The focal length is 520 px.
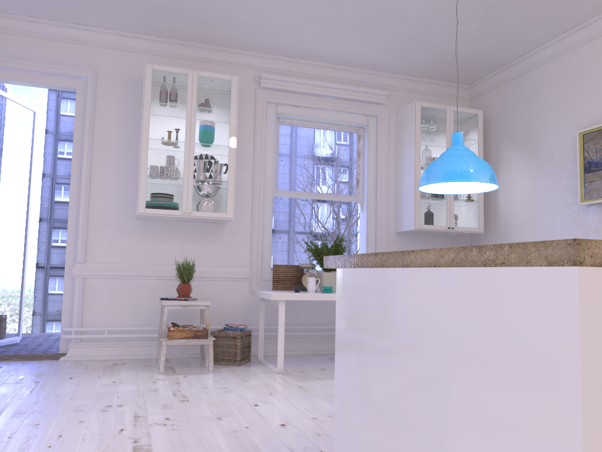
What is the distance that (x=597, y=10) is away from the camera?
4178 mm

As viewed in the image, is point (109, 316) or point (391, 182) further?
point (391, 182)

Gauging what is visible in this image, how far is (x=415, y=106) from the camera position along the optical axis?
5.38 meters

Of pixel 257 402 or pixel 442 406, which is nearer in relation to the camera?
pixel 442 406

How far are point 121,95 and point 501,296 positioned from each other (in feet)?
14.7

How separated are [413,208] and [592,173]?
159cm

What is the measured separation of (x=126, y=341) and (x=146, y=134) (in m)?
1.82

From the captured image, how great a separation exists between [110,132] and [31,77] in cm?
80

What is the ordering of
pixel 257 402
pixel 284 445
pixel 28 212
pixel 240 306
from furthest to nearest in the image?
pixel 28 212
pixel 240 306
pixel 257 402
pixel 284 445

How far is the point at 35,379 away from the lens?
3.63 metres

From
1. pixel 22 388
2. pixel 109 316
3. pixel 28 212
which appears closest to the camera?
pixel 22 388

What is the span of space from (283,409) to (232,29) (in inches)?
130

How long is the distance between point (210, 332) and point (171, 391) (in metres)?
1.07

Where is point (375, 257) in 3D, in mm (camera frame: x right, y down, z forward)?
(218, 92, 1532)

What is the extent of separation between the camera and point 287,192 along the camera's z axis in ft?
17.5

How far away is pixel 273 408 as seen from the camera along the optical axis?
3.00 meters

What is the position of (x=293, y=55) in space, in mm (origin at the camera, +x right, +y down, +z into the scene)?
(-73, -1694, 5170)

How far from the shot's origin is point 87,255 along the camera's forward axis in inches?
180

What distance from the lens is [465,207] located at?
5.35 m

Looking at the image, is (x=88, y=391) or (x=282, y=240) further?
(x=282, y=240)

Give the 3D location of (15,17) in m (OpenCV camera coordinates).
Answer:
(-2.45, -1.79, 4.48)

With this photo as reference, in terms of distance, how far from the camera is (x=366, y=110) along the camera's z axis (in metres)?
5.53

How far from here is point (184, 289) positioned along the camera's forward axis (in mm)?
4294
